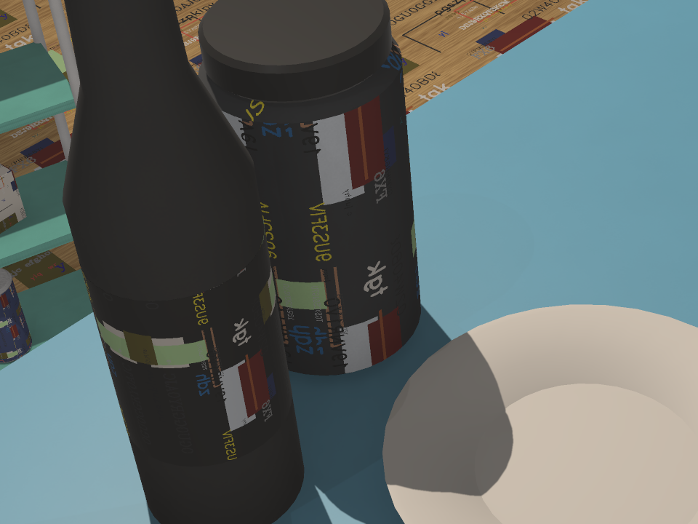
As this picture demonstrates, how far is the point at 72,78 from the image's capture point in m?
1.661

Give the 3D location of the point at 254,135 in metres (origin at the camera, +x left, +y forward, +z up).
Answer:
(0.032, 0.477, 0.044)

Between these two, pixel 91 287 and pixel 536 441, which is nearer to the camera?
pixel 91 287

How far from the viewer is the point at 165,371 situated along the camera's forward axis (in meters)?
0.442

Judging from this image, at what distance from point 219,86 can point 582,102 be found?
0.259m

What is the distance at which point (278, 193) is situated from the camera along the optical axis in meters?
0.491

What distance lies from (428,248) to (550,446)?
0.130 meters

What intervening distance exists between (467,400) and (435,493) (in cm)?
4.8

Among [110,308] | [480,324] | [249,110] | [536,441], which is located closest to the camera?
[110,308]

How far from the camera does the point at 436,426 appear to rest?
51.4 centimetres

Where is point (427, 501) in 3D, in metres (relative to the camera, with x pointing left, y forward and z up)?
(-0.028, 0.485, -0.084)

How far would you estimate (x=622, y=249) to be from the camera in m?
0.598

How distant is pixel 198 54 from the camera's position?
2492mm

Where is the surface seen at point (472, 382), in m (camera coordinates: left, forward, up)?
(-0.047, 0.530, -0.046)

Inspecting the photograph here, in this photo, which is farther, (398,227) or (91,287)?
(398,227)

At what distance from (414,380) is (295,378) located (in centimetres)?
5.4

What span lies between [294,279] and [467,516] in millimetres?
108

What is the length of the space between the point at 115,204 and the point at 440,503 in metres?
0.163

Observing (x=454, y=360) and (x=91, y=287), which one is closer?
(x=91, y=287)

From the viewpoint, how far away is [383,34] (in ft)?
1.561

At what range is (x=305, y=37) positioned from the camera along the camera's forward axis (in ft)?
1.555

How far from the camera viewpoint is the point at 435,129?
0.680 m

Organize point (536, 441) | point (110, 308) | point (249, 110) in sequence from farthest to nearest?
point (536, 441), point (249, 110), point (110, 308)
